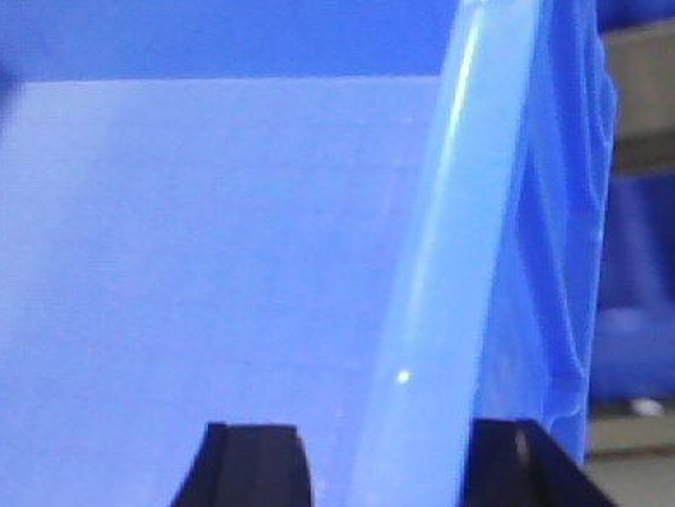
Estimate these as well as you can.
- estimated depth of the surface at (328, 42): 14.2 inches
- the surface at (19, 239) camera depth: 14.6 inches
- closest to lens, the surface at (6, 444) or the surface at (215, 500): the surface at (215, 500)
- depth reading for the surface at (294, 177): 13.5 inches
